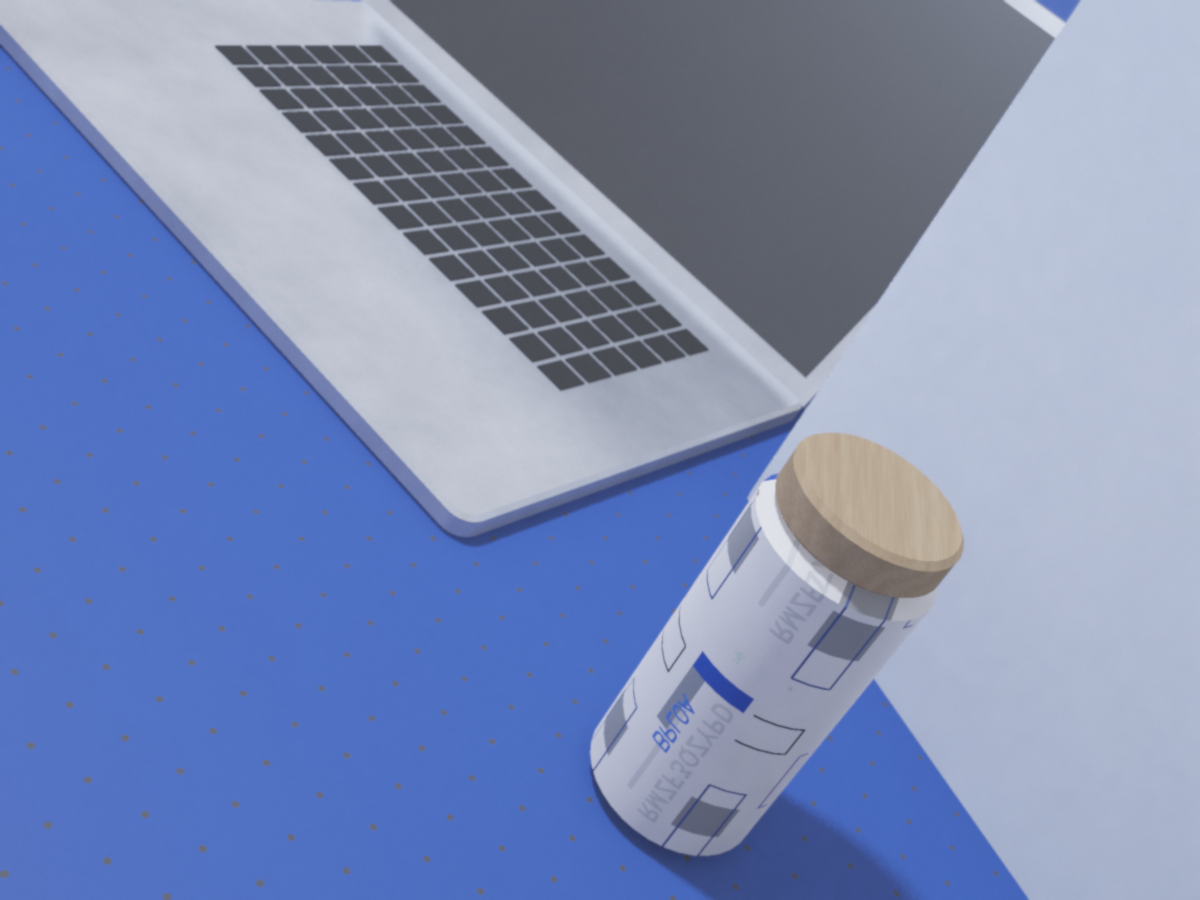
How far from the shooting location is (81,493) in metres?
0.492

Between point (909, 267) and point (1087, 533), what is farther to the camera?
point (909, 267)

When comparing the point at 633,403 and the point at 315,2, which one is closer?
the point at 633,403

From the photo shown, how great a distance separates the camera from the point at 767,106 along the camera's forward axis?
0.763 m

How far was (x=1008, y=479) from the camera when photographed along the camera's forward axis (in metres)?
0.553

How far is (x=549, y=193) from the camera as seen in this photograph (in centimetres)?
77.7

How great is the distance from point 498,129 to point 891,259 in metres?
0.227

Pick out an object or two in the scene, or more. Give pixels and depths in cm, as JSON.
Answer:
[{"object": "laptop", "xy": [542, 202], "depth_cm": 76.3}]

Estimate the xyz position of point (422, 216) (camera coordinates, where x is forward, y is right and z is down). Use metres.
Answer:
(0.699, -0.083, -0.109)

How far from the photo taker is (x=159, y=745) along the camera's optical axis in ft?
1.417

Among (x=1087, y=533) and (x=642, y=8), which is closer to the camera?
(x=1087, y=533)

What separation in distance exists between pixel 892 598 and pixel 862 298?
33.0cm

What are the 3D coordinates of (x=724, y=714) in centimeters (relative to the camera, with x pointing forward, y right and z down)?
(44.7, 3.7, 7.9)

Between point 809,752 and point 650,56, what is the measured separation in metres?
0.446

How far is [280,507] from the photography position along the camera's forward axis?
0.529 meters

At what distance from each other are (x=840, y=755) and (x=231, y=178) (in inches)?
13.98

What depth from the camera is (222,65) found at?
72.6cm

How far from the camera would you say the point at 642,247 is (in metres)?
0.770
